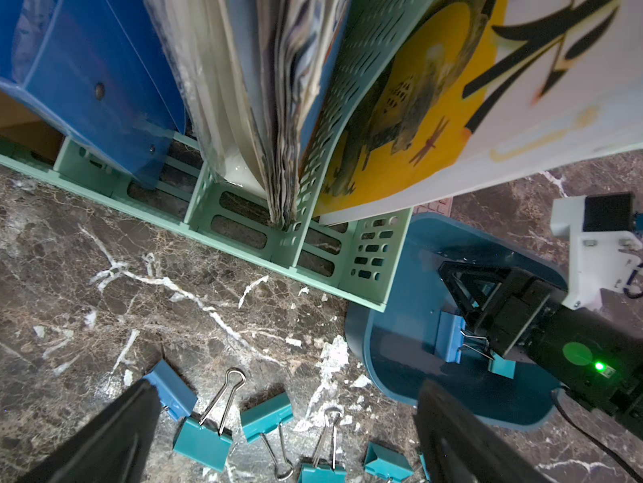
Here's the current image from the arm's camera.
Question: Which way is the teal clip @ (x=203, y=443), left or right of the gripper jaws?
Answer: Left.

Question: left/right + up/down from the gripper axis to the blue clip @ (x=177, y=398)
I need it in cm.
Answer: Left 9.6 centimetres, down 13.7 centimetres.

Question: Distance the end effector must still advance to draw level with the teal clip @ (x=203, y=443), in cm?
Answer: 8.3 centimetres.

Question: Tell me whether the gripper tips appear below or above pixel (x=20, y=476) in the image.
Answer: Above.

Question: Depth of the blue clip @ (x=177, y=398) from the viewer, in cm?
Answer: 24.0 centimetres.

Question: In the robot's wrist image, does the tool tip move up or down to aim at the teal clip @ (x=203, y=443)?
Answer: Down.

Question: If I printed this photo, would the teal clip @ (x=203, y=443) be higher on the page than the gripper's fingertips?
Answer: No.

